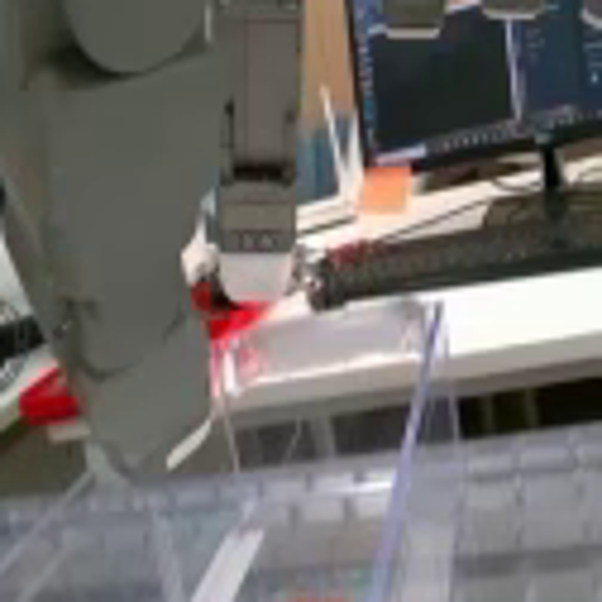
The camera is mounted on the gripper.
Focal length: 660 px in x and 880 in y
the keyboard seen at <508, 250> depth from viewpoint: 748 mm
